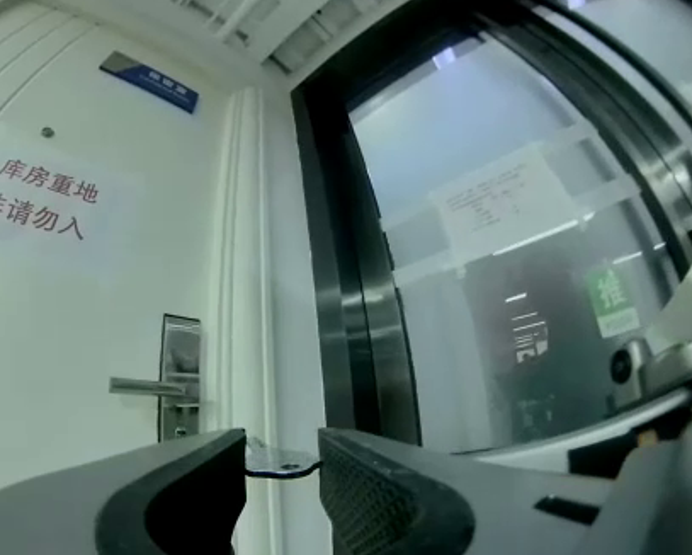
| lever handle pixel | (140, 385) |
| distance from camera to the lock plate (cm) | 34 |
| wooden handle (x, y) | no wooden handle in view |
